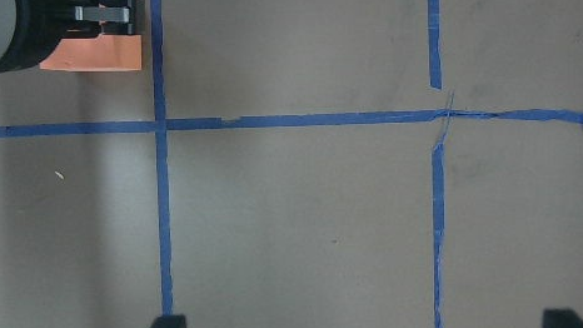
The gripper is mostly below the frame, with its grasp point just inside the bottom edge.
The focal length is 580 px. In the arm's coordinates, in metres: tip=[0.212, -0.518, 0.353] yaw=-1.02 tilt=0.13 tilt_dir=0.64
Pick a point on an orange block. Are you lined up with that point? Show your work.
Orange block: pixel (105, 53)
Where the gripper would land: (341, 191)
Offset right in the image ≈ -0.180 m
Offset up in the image ≈ 0.119 m
Image right, in the arm's axes = (cos(yaw), sin(yaw)) = (cos(-1.02), sin(-1.02)) = (0.523, -0.852)
Image up, in the arm's axes = (-sin(yaw), cos(yaw)) = (0.852, 0.523)
Move = offset right * image right + offset up * image up = -0.180 * (0.523, -0.852) + 0.119 * (0.852, 0.523) = (0.007, 0.216) m
Target = tip + move = (0.212, -0.518) + (0.007, 0.216) = (0.219, -0.302) m
Length of the move = sqrt(0.007^2 + 0.216^2) = 0.216 m
Lined up (within 0.02 m)? 0.216 >= 0.02, so no
